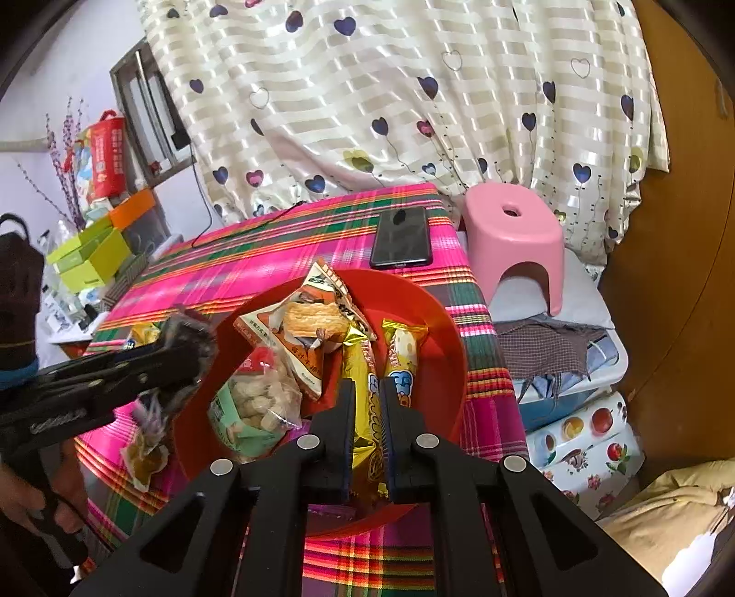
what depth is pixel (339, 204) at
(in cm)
54.2

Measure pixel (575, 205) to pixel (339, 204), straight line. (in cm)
58.0

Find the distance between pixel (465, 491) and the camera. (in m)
0.054

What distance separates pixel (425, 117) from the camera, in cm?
53.8

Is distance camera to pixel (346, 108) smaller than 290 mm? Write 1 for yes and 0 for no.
0

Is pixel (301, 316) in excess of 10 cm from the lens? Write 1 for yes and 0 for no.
1

